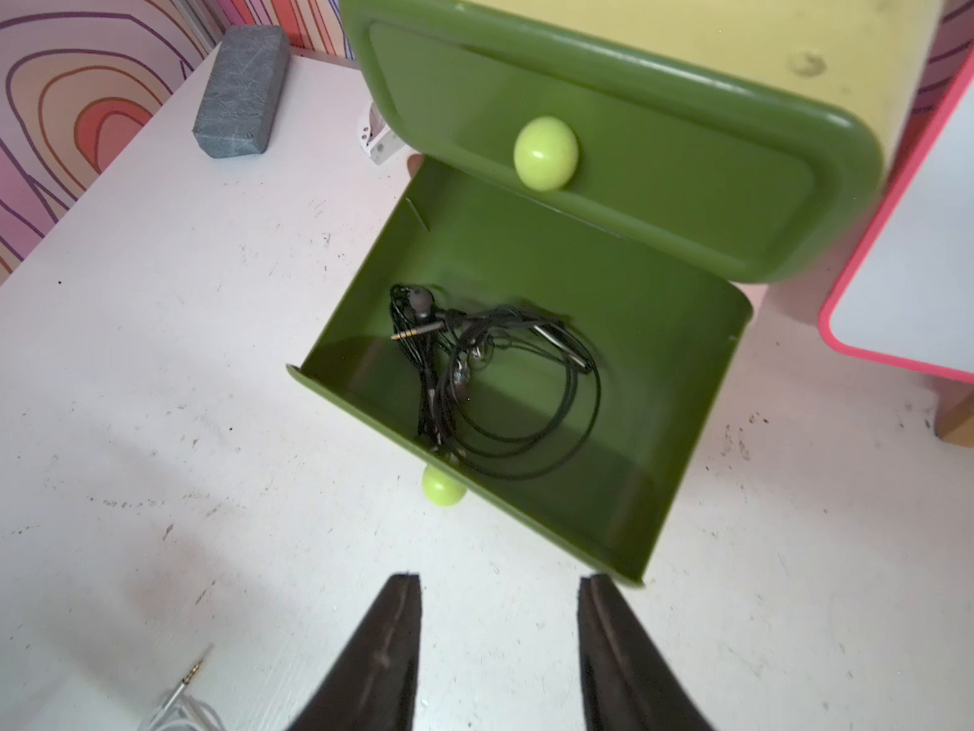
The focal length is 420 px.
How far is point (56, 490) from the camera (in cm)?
34.1
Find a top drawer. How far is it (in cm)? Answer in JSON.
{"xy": [723, 168], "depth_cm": 13.5}
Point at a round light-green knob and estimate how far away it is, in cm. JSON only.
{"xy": [545, 145], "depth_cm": 15.1}
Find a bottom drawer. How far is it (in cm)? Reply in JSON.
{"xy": [471, 241], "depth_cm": 27.7}
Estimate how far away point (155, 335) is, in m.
0.386
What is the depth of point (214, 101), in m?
0.449
